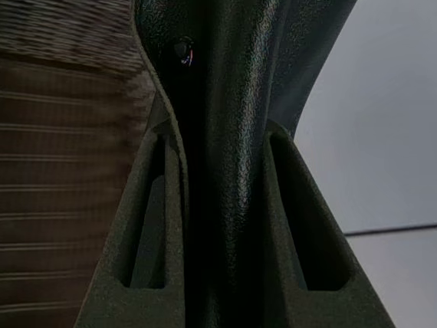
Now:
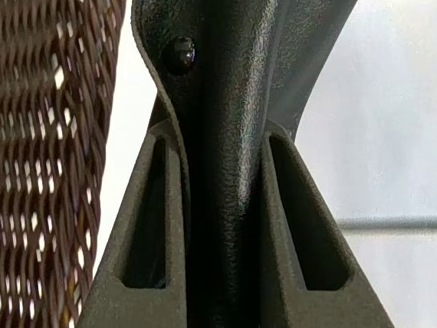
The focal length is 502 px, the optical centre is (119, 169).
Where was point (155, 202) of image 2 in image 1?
on the gripper
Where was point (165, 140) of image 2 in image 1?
on the gripper
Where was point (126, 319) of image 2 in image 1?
on the gripper
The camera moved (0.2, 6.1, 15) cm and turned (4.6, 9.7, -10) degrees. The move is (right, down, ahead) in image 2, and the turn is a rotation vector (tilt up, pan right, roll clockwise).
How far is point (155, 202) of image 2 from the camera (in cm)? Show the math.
Match in image 1: it moves with the camera, so can't triangulate
Depth by eye ~ 10.3 cm
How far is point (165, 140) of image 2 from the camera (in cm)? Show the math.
Match in image 1: it moves with the camera, so can't triangulate
Depth by eye ~ 10.8 cm
